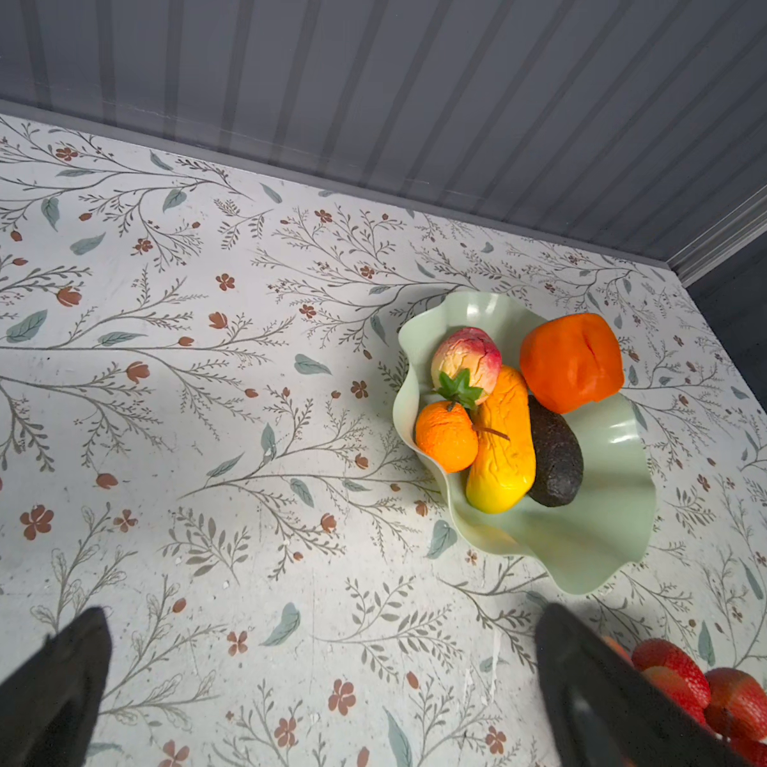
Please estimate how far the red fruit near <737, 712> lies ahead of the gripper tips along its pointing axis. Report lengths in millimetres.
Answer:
approx. 85 mm
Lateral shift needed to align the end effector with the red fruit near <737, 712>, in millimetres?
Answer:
right by 254 mm
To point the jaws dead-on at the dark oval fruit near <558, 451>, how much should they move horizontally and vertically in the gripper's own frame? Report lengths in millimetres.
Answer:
right by 189 mm, then down by 109 mm
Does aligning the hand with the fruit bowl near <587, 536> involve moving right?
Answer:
yes
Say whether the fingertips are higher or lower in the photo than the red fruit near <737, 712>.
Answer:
higher
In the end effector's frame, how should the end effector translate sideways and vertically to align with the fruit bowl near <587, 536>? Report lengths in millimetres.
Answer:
right by 202 mm, then down by 153 mm
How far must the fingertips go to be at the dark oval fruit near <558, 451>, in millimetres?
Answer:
approx. 307 mm
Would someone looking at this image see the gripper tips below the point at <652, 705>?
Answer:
no
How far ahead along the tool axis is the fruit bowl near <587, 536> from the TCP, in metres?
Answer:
approx. 0.177 m
